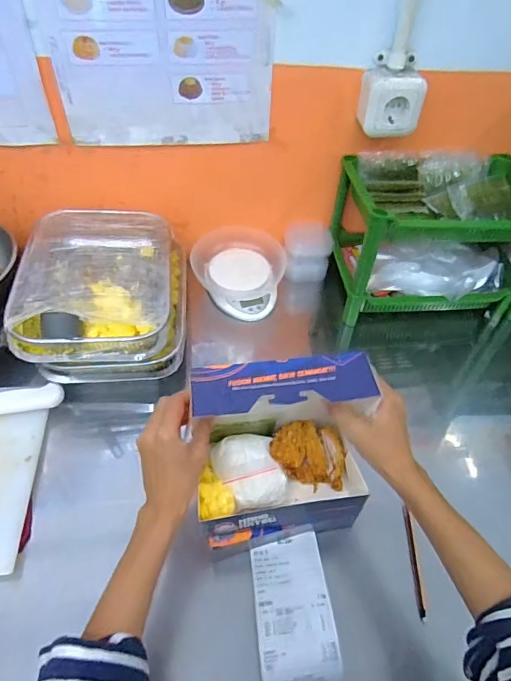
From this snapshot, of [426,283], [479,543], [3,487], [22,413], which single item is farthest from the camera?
[426,283]

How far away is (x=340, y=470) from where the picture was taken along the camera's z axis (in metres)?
0.522

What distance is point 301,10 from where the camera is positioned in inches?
23.20

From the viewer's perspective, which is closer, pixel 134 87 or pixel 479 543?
pixel 479 543

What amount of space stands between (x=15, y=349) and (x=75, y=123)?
33.7 cm

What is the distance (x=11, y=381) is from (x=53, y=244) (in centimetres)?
21.6

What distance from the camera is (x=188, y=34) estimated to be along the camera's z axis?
1.958ft

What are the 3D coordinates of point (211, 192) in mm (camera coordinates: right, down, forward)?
(-79, -265, 823)

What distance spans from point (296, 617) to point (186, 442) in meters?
0.217

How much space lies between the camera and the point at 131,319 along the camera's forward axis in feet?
2.138

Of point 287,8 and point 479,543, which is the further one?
point 287,8

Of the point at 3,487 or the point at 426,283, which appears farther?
the point at 426,283

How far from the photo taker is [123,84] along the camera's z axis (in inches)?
24.85

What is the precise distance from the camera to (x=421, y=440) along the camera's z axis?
4.235ft

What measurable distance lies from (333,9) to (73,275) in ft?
1.714

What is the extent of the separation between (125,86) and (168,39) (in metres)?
0.086

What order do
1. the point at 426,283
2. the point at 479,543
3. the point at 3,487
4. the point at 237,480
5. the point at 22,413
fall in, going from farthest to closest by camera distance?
the point at 426,283
the point at 22,413
the point at 3,487
the point at 237,480
the point at 479,543

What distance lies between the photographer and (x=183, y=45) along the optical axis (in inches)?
23.78

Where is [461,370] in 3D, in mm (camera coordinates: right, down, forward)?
(422, 62, 943)

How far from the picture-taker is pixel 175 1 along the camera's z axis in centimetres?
56.8

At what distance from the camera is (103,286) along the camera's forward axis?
0.715m

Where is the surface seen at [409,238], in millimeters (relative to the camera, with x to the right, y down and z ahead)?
(266, -178, 798)

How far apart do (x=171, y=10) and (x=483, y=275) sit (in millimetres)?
618
